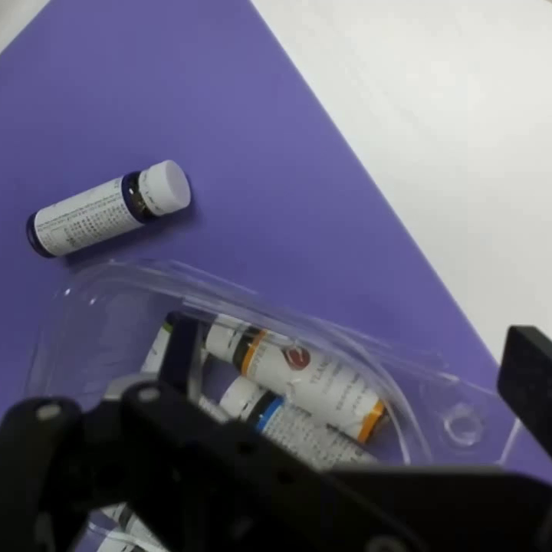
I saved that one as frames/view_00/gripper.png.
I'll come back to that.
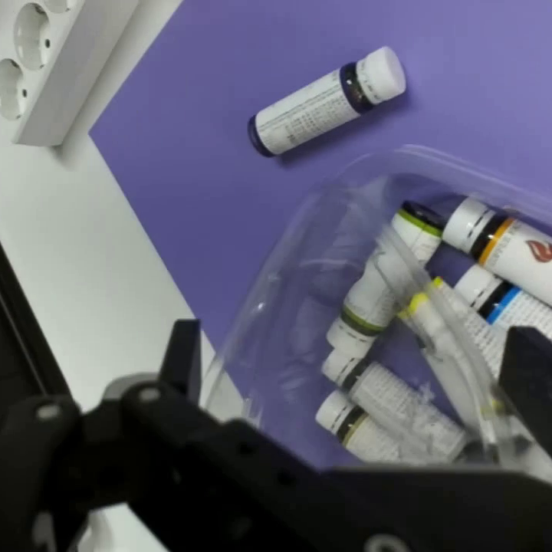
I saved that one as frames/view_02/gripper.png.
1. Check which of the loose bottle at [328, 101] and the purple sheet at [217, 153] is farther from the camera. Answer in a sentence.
Of the loose bottle at [328, 101] and the purple sheet at [217, 153], the more distant from the viewpoint is the purple sheet.
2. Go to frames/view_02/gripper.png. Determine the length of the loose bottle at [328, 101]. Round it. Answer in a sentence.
In the real world, the longest dimension of the loose bottle at [328, 101] is about 8 cm.
